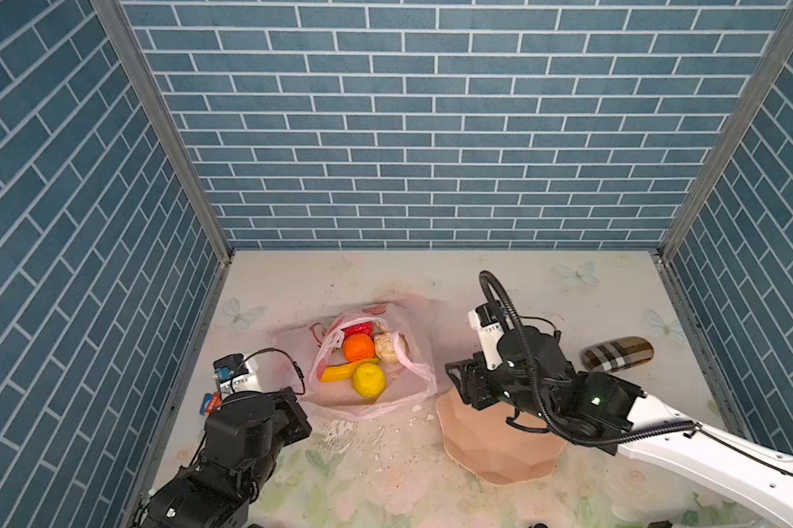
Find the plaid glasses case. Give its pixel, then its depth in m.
(616, 354), 0.992 m
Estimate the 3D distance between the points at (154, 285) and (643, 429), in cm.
92.8
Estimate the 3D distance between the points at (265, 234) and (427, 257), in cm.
43.4
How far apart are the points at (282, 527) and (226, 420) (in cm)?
41.9
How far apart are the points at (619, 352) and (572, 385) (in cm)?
48.7
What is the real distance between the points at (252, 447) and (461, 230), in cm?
83.3
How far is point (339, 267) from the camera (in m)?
1.22
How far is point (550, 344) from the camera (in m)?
0.54
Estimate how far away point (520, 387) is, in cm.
57.2
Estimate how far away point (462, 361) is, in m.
0.67
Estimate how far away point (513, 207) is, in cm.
116.7
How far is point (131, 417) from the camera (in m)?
0.88
